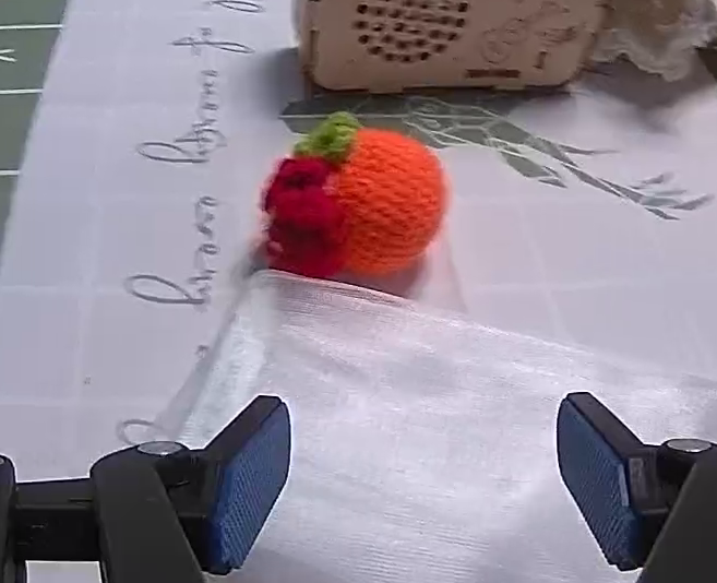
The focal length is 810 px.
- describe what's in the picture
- An open gripper with blue pads faces a sheer white fabric and an orange and red knitted item with a green tuft, with a light wooden box behind them on a pale surface printed with script and leaves.
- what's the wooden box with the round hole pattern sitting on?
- a white printed cloth or mat
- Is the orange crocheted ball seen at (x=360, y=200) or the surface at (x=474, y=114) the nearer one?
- the orange crocheted ball seen at (x=360, y=200)
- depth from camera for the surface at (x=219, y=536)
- approximately 10.3 cm
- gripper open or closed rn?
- The gripper is open.
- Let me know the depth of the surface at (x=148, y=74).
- approximately 29.9 cm
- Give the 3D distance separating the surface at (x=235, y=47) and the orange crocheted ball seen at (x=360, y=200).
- approximately 13.3 cm
